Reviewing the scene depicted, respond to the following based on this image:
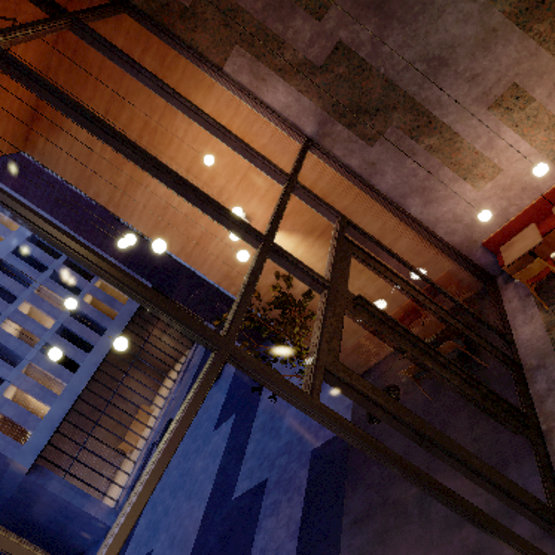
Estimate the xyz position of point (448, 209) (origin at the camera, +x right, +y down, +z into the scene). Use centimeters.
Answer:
(306, -120, 969)

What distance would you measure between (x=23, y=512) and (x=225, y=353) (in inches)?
1224

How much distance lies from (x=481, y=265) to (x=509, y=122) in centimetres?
269

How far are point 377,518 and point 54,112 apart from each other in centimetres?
1014

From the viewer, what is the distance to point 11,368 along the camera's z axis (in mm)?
26842

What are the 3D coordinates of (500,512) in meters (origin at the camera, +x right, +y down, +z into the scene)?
(2.91, 3.17, 6.62)

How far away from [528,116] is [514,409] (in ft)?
15.6

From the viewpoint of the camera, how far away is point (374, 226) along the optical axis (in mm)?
10088

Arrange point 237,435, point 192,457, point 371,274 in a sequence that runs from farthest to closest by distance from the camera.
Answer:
point 192,457 → point 237,435 → point 371,274

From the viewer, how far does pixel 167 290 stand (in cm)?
2232

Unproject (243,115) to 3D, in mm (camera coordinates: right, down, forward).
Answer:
(-733, -2989, 9300)

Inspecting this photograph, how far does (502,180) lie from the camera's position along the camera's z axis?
9.30m

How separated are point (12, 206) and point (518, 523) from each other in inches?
273

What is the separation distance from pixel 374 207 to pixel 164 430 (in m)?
22.9

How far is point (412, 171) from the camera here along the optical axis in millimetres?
9420

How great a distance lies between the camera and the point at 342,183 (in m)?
9.72

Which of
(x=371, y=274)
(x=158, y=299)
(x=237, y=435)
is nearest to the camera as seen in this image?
(x=158, y=299)

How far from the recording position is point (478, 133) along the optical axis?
352 inches

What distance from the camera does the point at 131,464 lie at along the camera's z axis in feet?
103

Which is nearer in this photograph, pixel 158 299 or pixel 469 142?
pixel 158 299

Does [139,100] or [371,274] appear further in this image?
[371,274]

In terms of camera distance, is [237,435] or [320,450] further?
[237,435]

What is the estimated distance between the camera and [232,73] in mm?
8948
